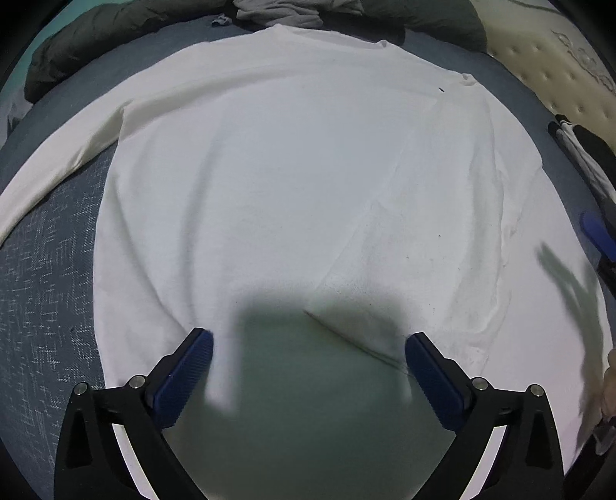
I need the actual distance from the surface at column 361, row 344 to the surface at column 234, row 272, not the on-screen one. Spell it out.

Six centimetres

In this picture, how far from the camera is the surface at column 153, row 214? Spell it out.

Ten centimetres

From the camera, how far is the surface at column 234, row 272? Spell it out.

Ten centimetres

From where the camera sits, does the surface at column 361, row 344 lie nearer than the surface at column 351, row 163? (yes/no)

Yes

